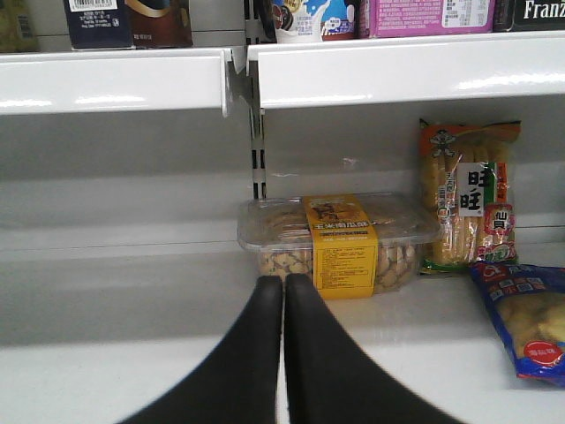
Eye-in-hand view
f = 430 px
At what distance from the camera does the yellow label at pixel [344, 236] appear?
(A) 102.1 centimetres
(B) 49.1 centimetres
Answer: B
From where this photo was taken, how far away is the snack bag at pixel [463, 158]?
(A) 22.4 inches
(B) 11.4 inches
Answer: A
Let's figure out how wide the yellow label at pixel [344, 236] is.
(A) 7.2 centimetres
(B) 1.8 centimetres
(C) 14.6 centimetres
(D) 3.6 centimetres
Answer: A
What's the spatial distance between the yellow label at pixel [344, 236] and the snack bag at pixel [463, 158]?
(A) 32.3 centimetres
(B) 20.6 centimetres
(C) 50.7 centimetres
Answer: B
